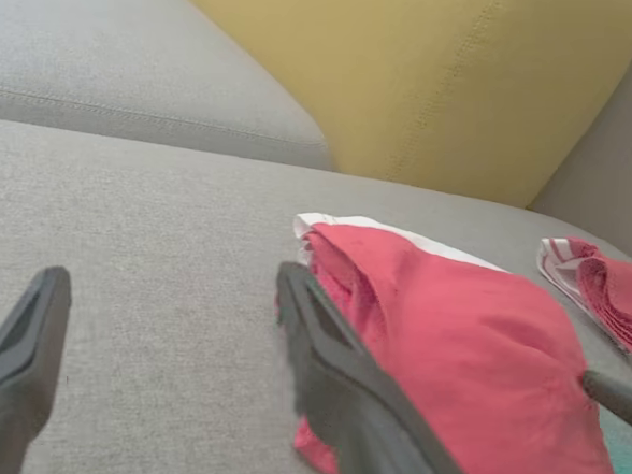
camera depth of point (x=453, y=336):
253 millimetres
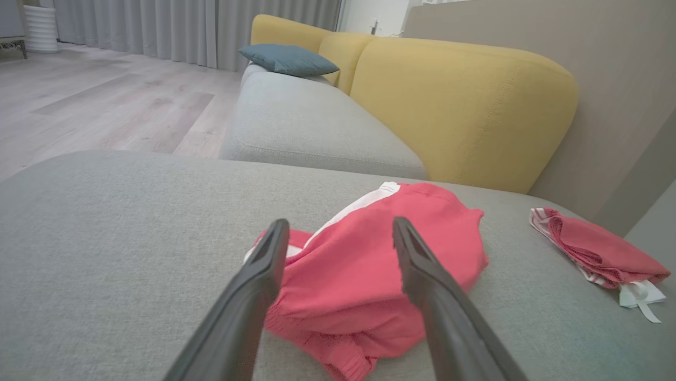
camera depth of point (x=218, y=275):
222 millimetres
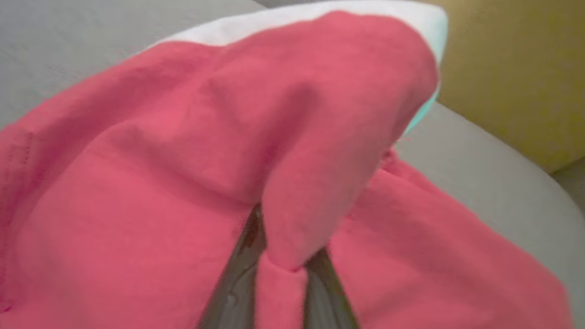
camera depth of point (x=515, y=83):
402 millimetres
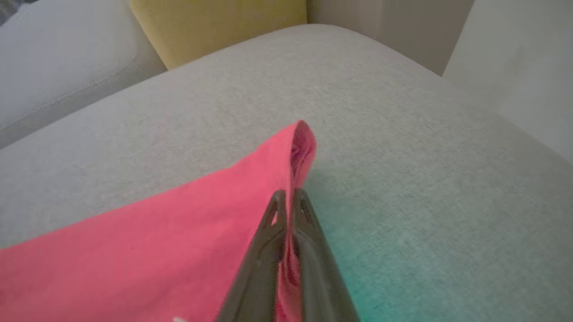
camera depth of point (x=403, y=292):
123 millimetres
